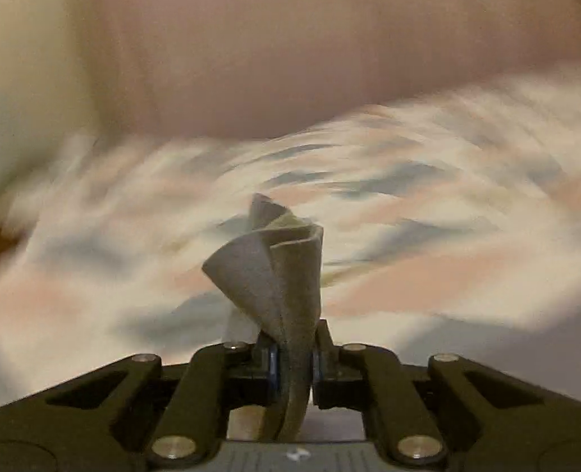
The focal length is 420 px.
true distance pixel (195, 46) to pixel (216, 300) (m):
1.80
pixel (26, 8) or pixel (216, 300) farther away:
pixel (26, 8)
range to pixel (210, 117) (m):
2.00
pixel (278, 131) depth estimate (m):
2.00
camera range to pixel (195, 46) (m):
1.86
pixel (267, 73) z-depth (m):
1.90
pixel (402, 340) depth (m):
0.29
